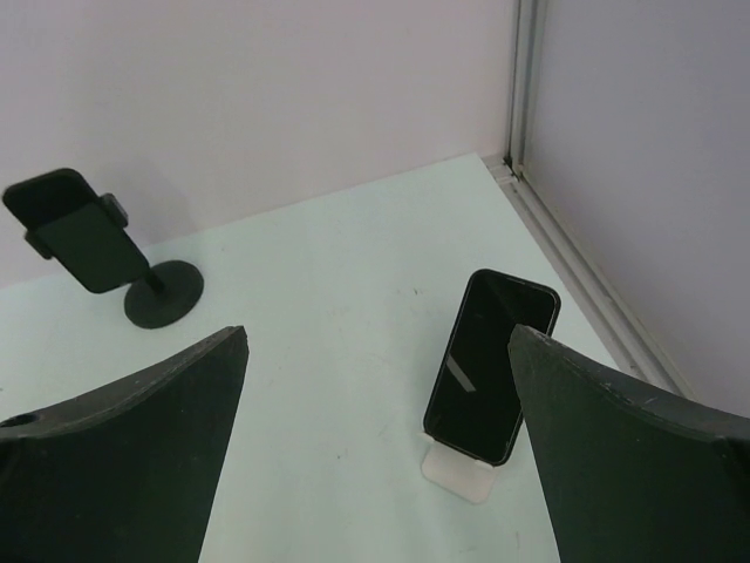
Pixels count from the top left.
- fingertip plane to the phone at pixel column 472, row 415: 3 in
- left or right the phone at pixel column 472, row 415: right
